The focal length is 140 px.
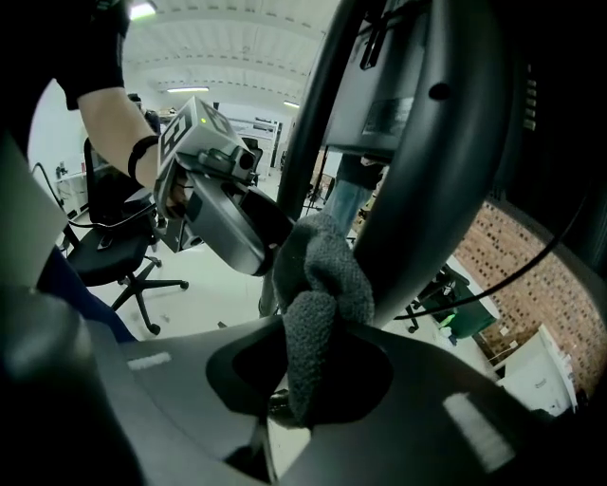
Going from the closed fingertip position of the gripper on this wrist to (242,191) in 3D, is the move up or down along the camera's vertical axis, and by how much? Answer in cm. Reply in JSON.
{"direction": "up", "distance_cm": 10.8}

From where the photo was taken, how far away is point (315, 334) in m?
0.081

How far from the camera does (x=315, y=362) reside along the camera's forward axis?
77mm

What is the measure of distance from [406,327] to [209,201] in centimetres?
161.9

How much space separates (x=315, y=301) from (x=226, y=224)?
0.075 m

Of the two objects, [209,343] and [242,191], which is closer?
[209,343]

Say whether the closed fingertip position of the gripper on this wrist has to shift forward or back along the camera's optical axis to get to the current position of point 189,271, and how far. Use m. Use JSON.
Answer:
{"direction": "forward", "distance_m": 0.877}

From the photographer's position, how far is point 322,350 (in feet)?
0.259

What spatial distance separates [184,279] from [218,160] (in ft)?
3.973

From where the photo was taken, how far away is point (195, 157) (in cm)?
9.5

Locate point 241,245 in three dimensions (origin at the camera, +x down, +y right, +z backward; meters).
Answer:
(0.001, -0.038, -0.084)

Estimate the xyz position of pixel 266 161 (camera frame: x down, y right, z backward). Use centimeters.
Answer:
(-274.8, -124.4, -439.5)

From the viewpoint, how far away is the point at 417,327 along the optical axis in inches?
39.85

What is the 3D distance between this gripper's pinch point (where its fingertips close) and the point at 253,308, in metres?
0.974

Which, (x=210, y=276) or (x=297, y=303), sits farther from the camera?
(x=210, y=276)

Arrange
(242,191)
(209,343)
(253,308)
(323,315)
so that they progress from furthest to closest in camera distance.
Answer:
(253,308)
(242,191)
(323,315)
(209,343)

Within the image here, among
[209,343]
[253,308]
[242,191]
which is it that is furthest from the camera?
[253,308]

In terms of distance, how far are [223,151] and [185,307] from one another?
1.067m

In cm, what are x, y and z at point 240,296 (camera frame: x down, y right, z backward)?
(39.6, -46.8, -97.3)

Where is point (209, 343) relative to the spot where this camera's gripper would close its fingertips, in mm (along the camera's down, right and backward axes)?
(-3, -40, 51)

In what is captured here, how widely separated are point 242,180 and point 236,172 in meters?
0.013

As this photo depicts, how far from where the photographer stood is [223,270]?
1.127 metres

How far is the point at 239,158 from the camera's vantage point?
0.417 ft

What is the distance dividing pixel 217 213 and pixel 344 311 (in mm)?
107

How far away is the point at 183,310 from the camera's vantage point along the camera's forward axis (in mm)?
711

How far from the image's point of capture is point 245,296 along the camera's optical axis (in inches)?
38.92
